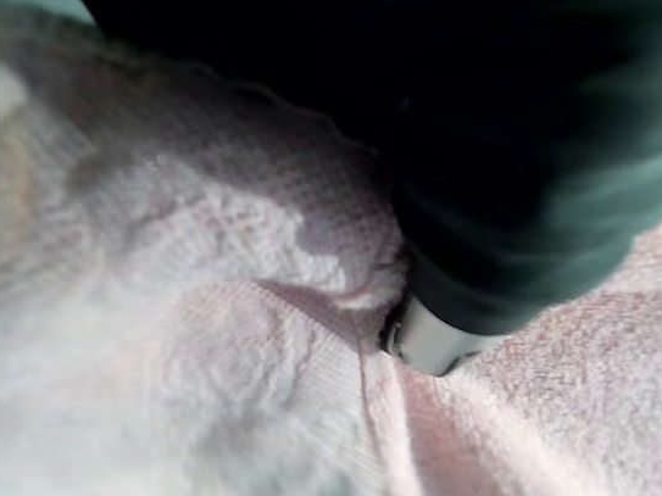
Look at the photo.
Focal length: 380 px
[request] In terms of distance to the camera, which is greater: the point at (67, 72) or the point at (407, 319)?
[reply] The point at (67, 72)
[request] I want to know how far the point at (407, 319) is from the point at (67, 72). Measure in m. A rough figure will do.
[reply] Around 0.11 meters
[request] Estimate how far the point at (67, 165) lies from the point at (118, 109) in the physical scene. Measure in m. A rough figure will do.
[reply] Around 0.02 meters
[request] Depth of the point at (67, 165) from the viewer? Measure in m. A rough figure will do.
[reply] Around 0.11 meters
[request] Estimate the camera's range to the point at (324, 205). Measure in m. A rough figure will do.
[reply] Around 0.09 meters
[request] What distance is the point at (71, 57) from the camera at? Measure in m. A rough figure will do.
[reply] Around 0.10 meters
